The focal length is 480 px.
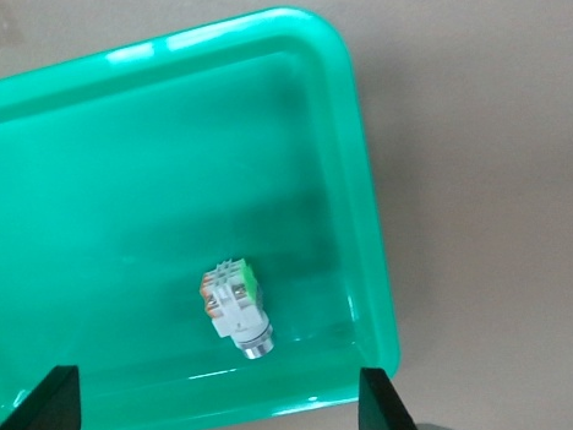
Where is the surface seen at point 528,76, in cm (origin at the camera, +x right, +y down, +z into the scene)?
(14.5, -8.4, 29.3)

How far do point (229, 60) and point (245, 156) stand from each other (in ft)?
0.198

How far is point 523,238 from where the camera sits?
33.7cm

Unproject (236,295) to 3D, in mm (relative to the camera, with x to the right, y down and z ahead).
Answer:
(-31, 50, 296)

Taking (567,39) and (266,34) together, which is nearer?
(266,34)

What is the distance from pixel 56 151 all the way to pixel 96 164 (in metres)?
0.026

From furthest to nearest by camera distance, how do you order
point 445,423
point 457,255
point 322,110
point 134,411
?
point 445,423
point 134,411
point 457,255
point 322,110

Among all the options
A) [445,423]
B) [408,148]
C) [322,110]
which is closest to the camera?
[322,110]

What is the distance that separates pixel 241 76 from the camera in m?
0.281

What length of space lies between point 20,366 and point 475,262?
0.349m

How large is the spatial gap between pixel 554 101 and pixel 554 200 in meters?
0.067

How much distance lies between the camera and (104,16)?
0.263 meters

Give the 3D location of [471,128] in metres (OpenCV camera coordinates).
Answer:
(0.115, -0.055, 0.303)

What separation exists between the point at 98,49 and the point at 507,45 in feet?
0.794

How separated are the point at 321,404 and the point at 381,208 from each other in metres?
0.150

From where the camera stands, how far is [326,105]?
0.903 ft

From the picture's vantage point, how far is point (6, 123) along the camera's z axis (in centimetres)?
28.1

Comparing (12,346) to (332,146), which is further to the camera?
(12,346)

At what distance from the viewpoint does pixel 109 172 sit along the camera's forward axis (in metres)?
0.299

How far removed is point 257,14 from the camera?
24.6cm

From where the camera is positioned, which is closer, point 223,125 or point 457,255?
point 223,125

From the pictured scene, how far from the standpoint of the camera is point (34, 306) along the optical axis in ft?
1.099

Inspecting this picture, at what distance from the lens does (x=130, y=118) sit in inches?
11.27
